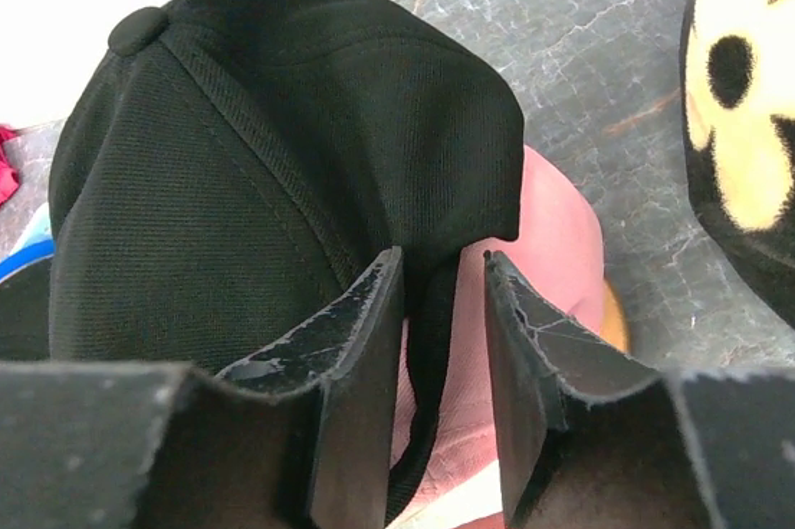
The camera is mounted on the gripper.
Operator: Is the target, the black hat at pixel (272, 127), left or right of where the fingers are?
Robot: left
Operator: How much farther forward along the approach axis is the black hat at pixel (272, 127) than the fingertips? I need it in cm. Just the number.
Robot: 2.8
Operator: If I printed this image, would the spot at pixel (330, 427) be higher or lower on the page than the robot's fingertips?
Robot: lower
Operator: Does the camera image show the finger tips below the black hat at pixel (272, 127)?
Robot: yes
